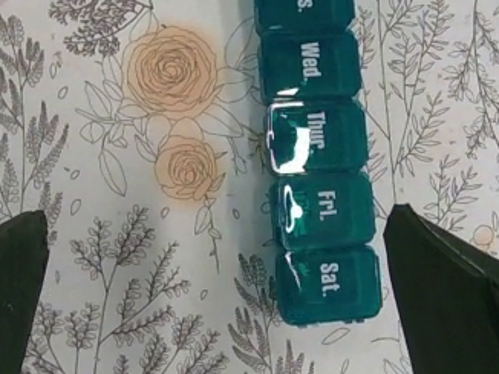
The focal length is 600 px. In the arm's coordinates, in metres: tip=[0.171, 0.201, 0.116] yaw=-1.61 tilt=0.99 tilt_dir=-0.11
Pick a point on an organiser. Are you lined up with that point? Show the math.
Organiser: pixel (322, 201)
Where the gripper would land if it went straight down: (193, 222)
Offset right in the image: about 0.047 m
Offset up in the image: about 0.008 m
Image right, in the arm's axes = (cos(yaw), sin(yaw)) = (cos(-1.61), sin(-1.61)) = (-0.039, -0.999)
Image up, in the arm's axes = (-sin(yaw), cos(yaw)) = (0.999, -0.039)
Move = offset right * image right + offset up * image up = 0.047 * (-0.039, -0.999) + 0.008 * (0.999, -0.039) = (0.006, -0.047) m
New position = tip + move = (0.171, 0.201) + (0.006, -0.047) = (0.177, 0.154) m
Distance to move = sqrt(0.006^2 + (-0.047)^2) = 0.047 m
Lined up (within 0.02 m)? 0.047 >= 0.02, so no
